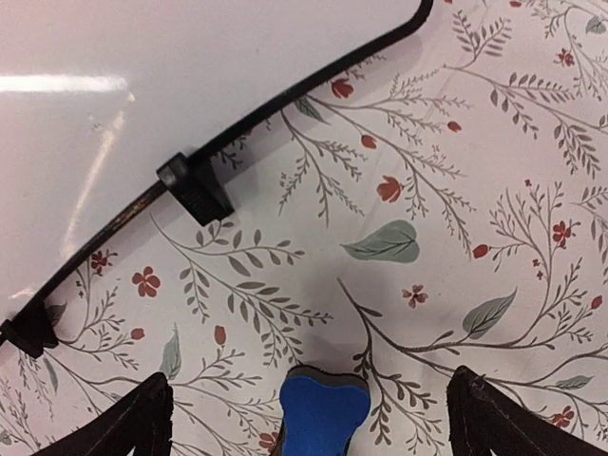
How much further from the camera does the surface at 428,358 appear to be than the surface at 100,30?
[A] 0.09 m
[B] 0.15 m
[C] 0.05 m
C
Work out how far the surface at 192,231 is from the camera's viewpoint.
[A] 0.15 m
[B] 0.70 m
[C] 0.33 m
A
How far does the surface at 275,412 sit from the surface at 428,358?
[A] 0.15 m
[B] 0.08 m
B
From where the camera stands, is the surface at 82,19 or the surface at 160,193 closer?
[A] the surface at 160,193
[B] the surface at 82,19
B
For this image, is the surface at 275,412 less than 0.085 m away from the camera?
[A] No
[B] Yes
A
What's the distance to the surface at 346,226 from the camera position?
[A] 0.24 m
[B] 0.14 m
B
